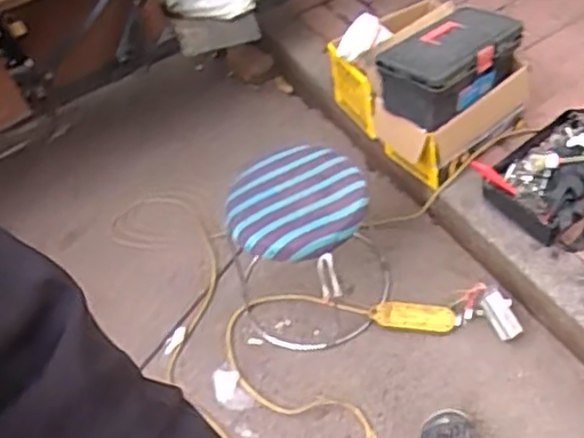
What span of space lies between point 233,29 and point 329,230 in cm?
64.3

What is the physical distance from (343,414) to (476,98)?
0.740m

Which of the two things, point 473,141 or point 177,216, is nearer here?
point 473,141

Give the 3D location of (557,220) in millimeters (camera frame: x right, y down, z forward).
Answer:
(572, 5, 1433)

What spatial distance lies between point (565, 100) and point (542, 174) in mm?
287

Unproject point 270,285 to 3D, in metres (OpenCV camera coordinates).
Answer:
(-0.041, 0.148, 1.628)

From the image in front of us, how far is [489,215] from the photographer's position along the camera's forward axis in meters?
1.542

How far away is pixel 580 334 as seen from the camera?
1.372 meters

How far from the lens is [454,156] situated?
5.205ft

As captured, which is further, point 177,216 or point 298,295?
point 177,216

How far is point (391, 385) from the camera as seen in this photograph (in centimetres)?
147.2

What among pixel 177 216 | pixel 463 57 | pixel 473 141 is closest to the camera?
pixel 463 57

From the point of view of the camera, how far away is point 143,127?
6.383ft

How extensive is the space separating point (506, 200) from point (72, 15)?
98.7 cm

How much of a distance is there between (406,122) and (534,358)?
583 mm

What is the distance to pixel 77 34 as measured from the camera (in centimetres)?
148.2

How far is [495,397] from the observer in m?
1.417

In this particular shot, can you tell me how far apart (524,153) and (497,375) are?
520 mm

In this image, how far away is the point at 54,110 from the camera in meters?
1.745

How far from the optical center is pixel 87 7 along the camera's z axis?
144.2 centimetres

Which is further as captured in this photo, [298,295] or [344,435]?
[298,295]

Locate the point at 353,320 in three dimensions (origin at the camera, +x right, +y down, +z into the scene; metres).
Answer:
(0.143, 0.226, 1.575)

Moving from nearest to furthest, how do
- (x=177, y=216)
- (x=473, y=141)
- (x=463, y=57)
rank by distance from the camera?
(x=463, y=57) → (x=473, y=141) → (x=177, y=216)
